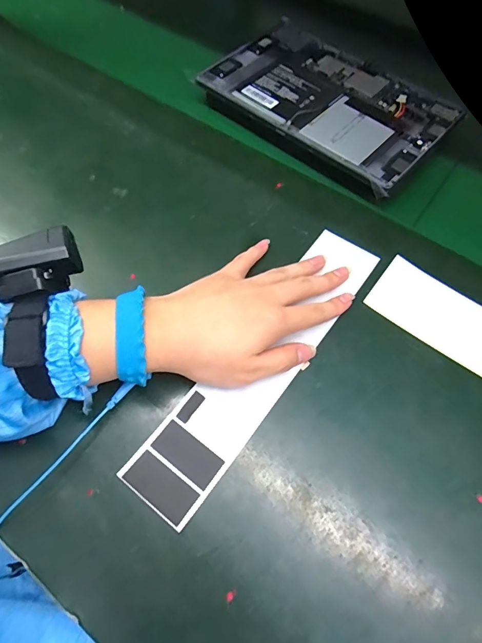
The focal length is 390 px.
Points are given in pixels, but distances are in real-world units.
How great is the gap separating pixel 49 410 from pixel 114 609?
134 millimetres

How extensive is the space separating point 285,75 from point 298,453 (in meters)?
0.412

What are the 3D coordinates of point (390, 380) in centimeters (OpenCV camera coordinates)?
(11.5, 4.5, 30.2)

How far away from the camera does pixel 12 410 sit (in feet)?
0.814

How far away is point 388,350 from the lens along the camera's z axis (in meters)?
0.312

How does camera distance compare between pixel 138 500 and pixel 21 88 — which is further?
pixel 21 88

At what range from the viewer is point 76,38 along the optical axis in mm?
555

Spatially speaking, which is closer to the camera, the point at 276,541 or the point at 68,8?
the point at 276,541

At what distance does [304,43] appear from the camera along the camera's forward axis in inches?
18.78

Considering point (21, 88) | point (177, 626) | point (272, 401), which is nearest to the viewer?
point (177, 626)

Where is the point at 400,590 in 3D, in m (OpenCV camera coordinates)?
(0.099, 0.166, 0.243)

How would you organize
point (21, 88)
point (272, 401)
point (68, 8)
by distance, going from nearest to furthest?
point (272, 401), point (21, 88), point (68, 8)

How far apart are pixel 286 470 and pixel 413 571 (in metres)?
0.098

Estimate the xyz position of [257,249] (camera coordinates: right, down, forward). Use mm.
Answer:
(14, -63, 346)

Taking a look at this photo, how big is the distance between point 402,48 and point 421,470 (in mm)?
550

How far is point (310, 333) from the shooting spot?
0.314 metres

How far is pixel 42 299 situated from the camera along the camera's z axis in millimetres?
258

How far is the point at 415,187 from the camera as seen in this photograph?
40.1cm

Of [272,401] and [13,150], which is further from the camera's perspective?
[13,150]

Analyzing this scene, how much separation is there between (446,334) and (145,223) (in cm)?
28.2

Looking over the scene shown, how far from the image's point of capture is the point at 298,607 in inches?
9.46

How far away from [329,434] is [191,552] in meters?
0.122

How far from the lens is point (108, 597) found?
0.798 feet
